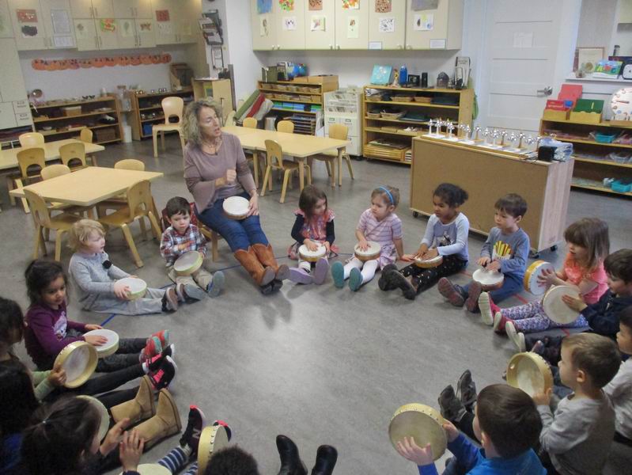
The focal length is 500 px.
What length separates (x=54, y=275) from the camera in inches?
95.6

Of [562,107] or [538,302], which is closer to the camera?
[538,302]

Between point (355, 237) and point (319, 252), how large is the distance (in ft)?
2.65

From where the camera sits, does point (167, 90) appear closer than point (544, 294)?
No

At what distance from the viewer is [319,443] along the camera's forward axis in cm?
221

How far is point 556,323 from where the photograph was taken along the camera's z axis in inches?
110

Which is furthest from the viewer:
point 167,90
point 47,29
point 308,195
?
point 167,90

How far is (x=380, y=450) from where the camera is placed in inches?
85.2

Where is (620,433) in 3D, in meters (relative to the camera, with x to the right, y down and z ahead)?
(1.23, 0.79, 2.03)

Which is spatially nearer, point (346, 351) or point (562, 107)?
point (346, 351)

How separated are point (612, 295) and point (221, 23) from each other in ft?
23.9

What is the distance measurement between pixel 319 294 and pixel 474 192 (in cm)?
177

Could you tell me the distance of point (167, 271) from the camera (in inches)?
157

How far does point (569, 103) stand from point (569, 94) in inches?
5.8

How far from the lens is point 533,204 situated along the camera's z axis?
3912 mm

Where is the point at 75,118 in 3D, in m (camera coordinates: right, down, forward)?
(-4.11, -2.03, 8.54)

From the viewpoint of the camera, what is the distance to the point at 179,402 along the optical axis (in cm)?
251

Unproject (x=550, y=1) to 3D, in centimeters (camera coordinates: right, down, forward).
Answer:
(259, -260, 552)

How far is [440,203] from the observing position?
11.4ft

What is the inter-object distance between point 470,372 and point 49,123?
8.18m

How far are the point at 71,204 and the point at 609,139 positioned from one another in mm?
5274

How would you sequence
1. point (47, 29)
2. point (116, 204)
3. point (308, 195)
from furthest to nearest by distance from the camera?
point (47, 29) → point (116, 204) → point (308, 195)

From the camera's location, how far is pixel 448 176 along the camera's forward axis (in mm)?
4578
